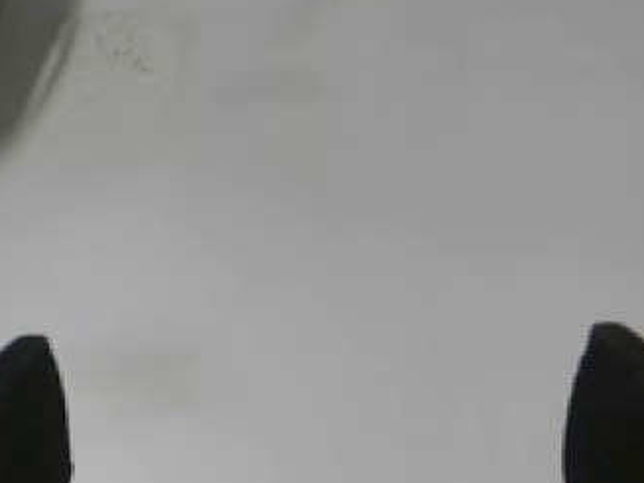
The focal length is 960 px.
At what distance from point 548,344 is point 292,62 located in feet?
0.59

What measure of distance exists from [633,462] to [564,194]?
311mm

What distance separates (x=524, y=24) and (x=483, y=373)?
191 millimetres

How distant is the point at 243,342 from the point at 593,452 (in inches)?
10.16

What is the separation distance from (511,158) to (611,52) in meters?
0.09

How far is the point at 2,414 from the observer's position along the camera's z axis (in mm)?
98

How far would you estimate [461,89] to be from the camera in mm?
438

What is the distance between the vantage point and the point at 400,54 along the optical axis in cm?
45.1

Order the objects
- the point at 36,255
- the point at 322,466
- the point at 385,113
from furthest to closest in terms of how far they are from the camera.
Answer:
the point at 385,113 → the point at 36,255 → the point at 322,466

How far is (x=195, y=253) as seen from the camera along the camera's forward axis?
38.7 cm

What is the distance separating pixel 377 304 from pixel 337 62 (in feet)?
0.44

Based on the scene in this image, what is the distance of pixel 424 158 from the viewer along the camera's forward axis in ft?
1.36

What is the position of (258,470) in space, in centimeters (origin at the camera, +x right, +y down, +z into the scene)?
(-2.2, 7.8, 33.4)

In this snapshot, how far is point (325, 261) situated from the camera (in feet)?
1.26

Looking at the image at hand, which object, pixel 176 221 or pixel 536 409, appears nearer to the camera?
pixel 536 409

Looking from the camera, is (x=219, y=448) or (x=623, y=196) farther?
(x=623, y=196)

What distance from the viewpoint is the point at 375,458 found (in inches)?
13.22

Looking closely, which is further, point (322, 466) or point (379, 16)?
point (379, 16)

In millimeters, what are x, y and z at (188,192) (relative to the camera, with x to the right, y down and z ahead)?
(-56, -21, 405)

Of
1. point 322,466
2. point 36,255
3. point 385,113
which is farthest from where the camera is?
point 385,113

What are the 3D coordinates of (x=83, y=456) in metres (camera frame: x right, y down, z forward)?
(-0.082, 0.074, 0.338)

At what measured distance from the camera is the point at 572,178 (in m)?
0.41

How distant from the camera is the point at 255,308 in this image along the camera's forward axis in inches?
14.63
